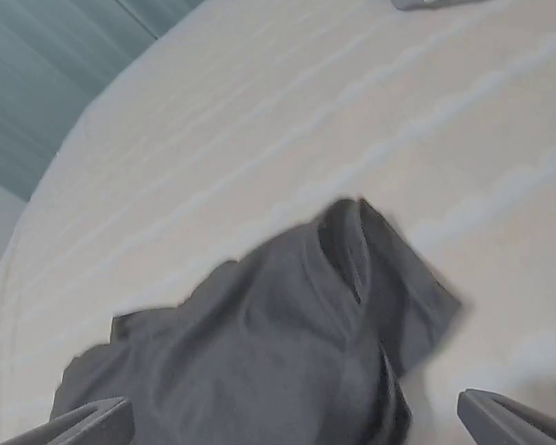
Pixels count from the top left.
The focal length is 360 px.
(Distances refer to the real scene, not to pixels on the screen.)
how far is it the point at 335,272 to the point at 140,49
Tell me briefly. My estimate is 67.6 inches.
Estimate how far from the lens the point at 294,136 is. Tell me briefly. Its depth is about 11.8 inches.
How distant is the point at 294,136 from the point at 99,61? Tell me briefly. 65.8 inches or so.
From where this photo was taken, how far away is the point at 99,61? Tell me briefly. I'd say 60.5 inches.
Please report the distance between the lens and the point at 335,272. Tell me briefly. Estimated at 6.5 inches.
